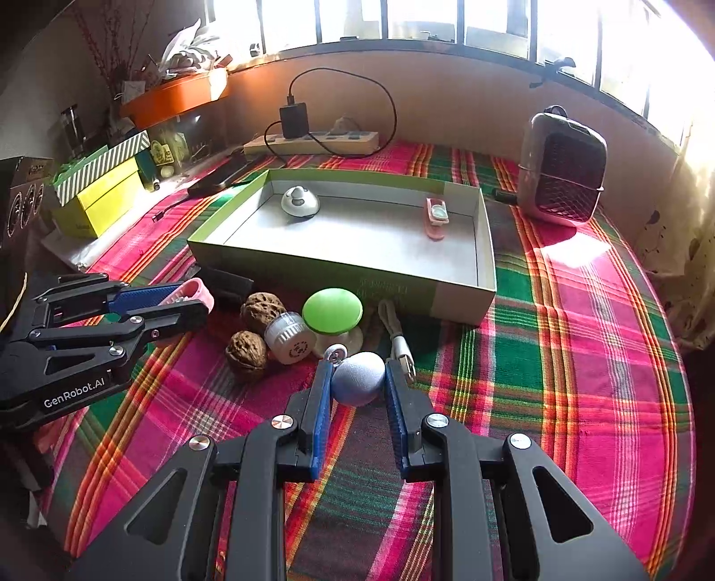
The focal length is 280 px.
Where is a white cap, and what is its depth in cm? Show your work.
Pixel: (289, 337)
Endpoints: (272, 353), (306, 325)
Span in the image = √((306 − 272)² + (353 − 325)²) = 44 px
Physical span ≈ 2.5 cm
Distance = focal length × physical span / span in the image = 280 × 2.5 / 44 = 15.9 cm
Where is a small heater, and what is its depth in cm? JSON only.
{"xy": [561, 178], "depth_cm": 21.8}
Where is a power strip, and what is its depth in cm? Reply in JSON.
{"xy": [313, 144], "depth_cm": 41.8}
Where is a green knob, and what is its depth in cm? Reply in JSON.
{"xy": [332, 312], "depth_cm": 15.0}
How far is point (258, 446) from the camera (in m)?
0.07
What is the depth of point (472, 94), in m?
0.36
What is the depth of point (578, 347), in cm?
15.5
